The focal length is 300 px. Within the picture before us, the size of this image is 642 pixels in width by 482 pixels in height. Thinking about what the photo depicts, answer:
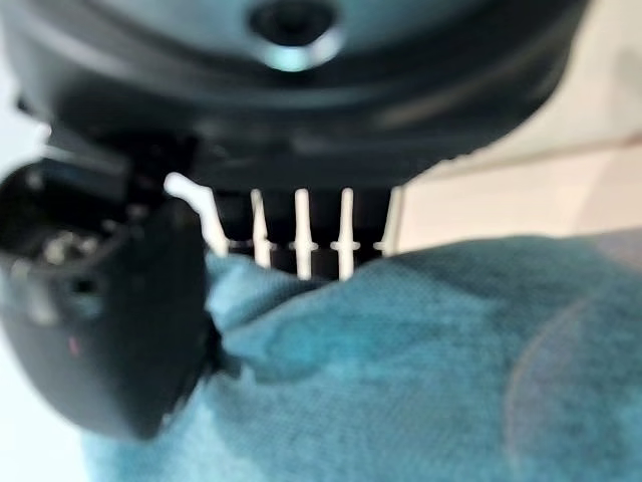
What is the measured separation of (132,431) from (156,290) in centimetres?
4.0

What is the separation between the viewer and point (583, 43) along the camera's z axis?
20.6cm

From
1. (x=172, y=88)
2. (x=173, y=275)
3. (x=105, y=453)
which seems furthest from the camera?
(x=105, y=453)

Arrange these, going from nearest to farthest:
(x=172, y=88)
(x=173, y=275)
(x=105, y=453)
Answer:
(x=172, y=88), (x=173, y=275), (x=105, y=453)

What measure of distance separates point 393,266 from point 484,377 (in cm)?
3.8

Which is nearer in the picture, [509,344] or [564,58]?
[564,58]

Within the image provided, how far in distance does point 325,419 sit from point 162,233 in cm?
6.6

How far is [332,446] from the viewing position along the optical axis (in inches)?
3.26

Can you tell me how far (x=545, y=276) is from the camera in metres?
0.085

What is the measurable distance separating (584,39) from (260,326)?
0.932 feet

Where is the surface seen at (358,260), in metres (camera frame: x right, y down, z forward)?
(0.017, 0.004, 0.132)

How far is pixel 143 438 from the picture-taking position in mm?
80

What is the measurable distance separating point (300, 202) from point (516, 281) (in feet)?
0.266

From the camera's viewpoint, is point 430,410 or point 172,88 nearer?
point 172,88

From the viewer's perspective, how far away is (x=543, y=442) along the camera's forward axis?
0.230ft

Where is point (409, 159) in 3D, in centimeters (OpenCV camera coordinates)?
(2.0, -2.1, 6.9)

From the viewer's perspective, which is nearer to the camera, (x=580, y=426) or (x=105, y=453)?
(x=580, y=426)

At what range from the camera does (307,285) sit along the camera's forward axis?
107 mm

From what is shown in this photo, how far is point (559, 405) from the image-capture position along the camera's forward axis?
0.072 metres

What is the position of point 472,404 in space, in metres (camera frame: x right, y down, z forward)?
(0.040, 0.040, 0.079)

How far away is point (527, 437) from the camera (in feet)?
0.236

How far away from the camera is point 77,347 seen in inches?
2.43

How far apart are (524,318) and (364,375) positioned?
0.047m
